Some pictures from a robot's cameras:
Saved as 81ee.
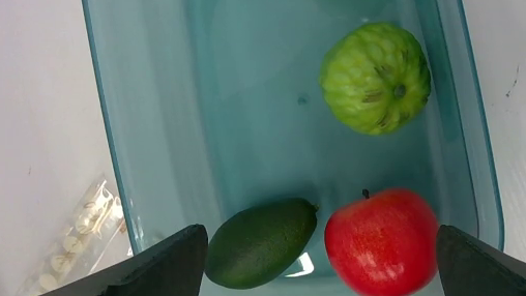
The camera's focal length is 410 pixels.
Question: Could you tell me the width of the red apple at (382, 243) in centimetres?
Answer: 7.6 cm

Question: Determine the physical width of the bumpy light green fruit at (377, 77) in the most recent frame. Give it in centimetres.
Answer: 7.0 cm

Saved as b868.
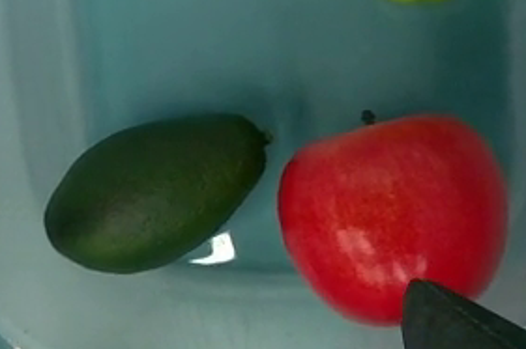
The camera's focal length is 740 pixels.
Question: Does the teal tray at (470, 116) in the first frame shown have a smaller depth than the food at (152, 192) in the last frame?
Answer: Yes

